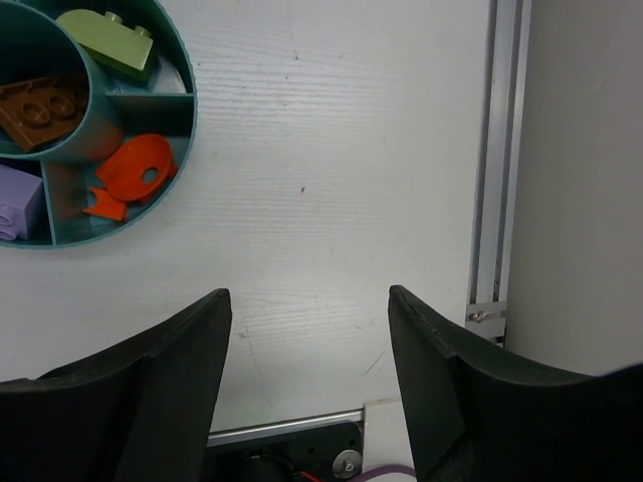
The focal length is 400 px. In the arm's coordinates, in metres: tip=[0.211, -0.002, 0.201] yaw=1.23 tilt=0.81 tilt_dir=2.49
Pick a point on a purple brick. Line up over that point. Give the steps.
Purple brick: pixel (21, 188)
Going straight down, the gripper lands at: (250, 244)
Error right in the picture ≈ -0.117 m
Error up in the picture ≈ 0.042 m
Picture right, in the arm's axes = (cos(yaw), sin(yaw)) = (cos(1.23), sin(1.23)) = (0.334, 0.942)
Picture up, in the arm's axes = (-sin(yaw), cos(yaw)) = (-0.942, 0.334)
Move = error right × picture right + error up × picture up = -0.117 × (0.334, 0.942) + 0.042 × (-0.942, 0.334) = (-0.079, -0.096) m
New position = tip + move = (0.211, -0.002) + (-0.079, -0.096) = (0.132, -0.098) m
Length of the move = √((-0.079)² + (-0.096)²) = 0.124 m
Lined up before moving (within 0.02 m)? 0.124 ≥ 0.02, so no
